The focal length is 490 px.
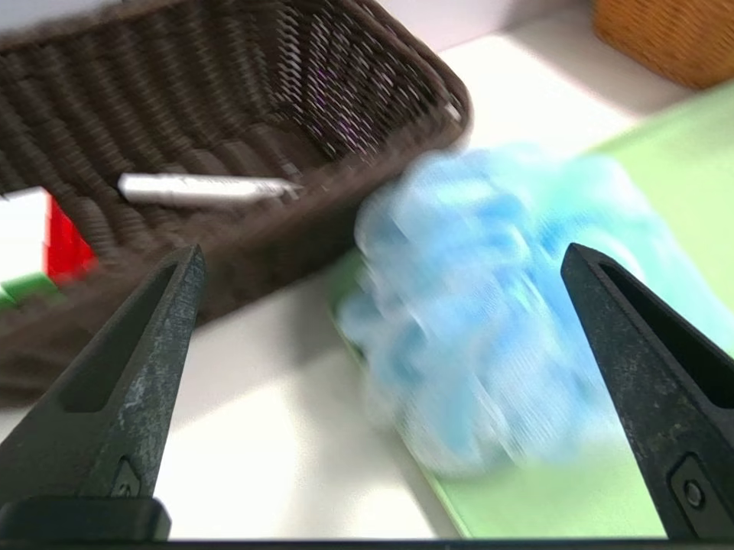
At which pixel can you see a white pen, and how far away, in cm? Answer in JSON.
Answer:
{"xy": [198, 187], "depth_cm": 29.8}

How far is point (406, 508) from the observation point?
21.3 centimetres

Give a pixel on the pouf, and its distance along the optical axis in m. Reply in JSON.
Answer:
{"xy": [504, 305], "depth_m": 0.156}

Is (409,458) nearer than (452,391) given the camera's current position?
No

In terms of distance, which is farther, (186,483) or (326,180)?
(186,483)

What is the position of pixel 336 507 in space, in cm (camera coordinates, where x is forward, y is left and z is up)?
(21.3, 1.3, -10.1)

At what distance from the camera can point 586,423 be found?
0.522 ft

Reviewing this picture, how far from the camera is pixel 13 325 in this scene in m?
0.155

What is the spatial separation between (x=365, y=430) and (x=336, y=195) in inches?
4.41

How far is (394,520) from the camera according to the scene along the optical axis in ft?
0.690

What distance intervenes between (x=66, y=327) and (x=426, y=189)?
0.135 metres

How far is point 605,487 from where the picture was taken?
214 millimetres

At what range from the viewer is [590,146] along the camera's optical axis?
330mm

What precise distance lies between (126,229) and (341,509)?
207mm

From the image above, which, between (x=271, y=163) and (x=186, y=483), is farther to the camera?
(x=271, y=163)

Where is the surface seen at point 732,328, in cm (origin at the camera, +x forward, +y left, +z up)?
(16.6, -11.8, -1.7)

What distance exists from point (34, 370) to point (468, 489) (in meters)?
0.196

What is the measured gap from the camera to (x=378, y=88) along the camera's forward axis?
268mm

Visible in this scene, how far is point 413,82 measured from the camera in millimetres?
240
